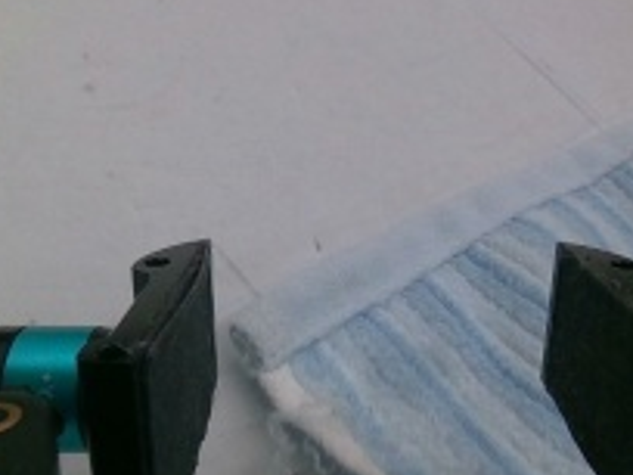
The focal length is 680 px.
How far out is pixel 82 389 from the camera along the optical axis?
0.069 m

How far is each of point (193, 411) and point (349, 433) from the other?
0.182ft

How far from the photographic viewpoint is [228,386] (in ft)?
0.437

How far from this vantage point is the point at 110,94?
174 millimetres

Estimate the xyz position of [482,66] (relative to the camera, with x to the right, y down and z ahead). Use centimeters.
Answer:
(5.7, -5.8, 23.2)

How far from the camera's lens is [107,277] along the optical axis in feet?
0.462

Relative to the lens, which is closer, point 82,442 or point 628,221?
point 82,442

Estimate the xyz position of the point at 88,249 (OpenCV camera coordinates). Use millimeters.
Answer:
(-49, 3, 144)

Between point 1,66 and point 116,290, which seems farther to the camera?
point 1,66

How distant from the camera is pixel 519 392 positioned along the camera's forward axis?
0.152 meters

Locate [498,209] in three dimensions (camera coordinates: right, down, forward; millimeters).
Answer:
(51, -8, 188)

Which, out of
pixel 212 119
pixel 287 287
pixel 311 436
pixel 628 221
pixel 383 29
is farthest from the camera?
pixel 383 29

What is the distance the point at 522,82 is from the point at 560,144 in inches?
1.15

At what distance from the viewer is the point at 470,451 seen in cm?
13.9

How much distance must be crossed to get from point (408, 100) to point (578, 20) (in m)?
0.112

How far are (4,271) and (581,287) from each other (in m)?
0.108

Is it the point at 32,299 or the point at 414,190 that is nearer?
the point at 32,299

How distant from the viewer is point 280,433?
13.0 centimetres

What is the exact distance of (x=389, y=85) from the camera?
210mm

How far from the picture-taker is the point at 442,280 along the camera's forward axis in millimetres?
166

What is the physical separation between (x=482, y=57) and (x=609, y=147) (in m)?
0.053

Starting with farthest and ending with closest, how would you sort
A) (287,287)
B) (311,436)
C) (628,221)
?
(628,221), (287,287), (311,436)

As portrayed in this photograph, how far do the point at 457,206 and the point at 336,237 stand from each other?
0.039m
